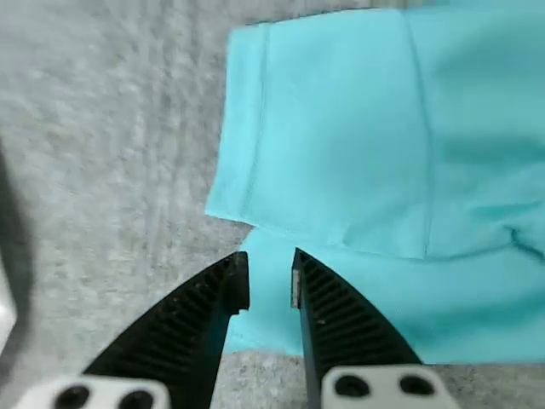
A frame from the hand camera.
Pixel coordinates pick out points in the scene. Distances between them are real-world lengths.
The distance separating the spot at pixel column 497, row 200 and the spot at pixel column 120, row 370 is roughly one hundred sixty-five millimetres.
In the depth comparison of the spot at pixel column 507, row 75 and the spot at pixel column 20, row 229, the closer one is the spot at pixel column 507, row 75.
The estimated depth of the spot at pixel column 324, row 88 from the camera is one hundred seventy millimetres.
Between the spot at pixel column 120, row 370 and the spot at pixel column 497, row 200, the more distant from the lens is the spot at pixel column 497, row 200.
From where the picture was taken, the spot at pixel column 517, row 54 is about one hundred sixty millimetres away.
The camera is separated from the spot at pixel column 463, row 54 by one hundred sixty-two millimetres.
